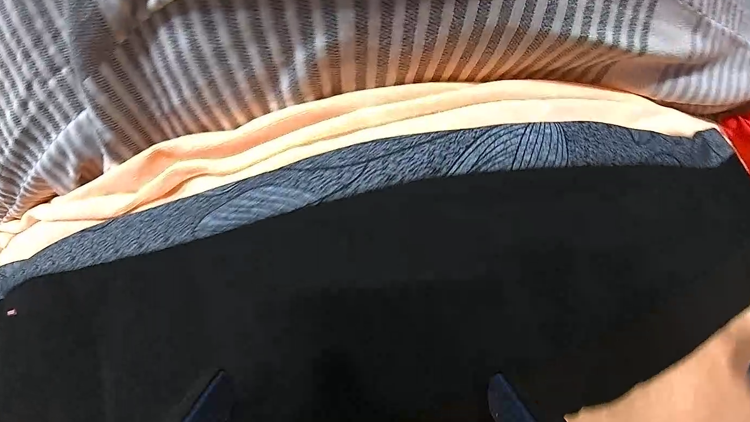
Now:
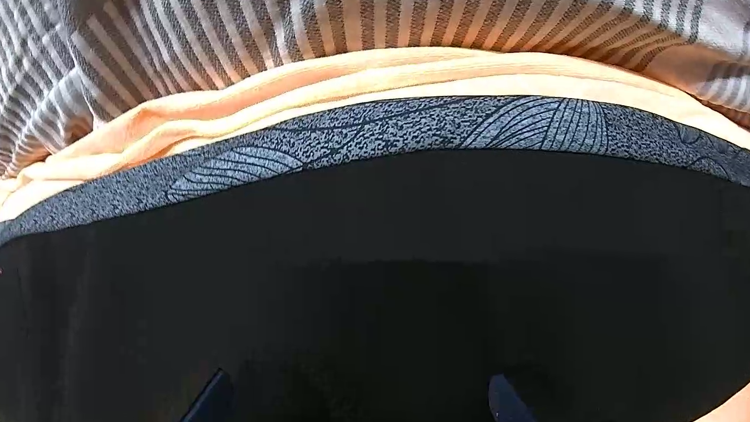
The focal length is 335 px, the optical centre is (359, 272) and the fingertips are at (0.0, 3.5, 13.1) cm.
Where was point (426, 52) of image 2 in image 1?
[411, 89]
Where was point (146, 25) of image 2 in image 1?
[155, 71]
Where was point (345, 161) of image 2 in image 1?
[356, 194]
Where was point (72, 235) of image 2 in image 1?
[93, 273]
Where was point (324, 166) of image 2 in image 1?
[338, 198]
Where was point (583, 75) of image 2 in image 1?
[545, 96]
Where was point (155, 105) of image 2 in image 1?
[167, 147]
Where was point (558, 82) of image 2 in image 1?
[524, 105]
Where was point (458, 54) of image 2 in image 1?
[438, 88]
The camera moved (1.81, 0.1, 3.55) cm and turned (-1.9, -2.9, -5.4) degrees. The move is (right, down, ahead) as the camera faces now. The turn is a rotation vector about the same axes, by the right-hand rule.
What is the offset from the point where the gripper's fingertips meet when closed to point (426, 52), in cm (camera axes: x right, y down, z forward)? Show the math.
In image 1: (411, 89)
Lens distortion: too large to triangulate
Estimated depth ≈ 16.2 cm
Right of the camera ≈ 4.0 cm
Down from the camera ≈ -12.9 cm
Offset = (right, down, depth) - fingertips = (4.0, -12.9, 16.2) - (0.0, 3.5, 13.1) = (4.0, -16.4, 3.1) cm
If I closed now, would that point be between the fingertips? no
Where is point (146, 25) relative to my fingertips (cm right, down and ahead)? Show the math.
In image 1: (155, 71)
Lens distortion: too large to triangulate
Estimated depth ≈ 13.4 cm
Right of the camera ≈ -13.4 cm
Down from the camera ≈ -15.7 cm
Offset = (right, down, depth) - fingertips = (-13.4, -15.7, 13.4) - (0.0, 3.5, 13.1) = (-13.4, -19.2, 0.3) cm
If I closed now, would that point be between the fingertips? no
